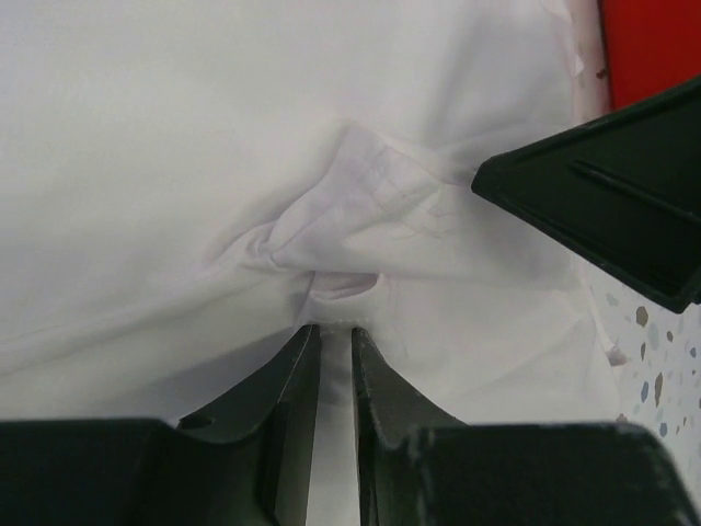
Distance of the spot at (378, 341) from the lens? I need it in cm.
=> 16.5 cm.
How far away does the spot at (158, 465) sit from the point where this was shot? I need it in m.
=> 0.034 m.
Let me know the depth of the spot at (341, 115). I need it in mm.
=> 162 mm.
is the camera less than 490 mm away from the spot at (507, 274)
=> Yep.
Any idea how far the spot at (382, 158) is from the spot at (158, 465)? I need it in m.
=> 0.142 m.
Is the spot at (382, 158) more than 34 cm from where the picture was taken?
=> Nope.
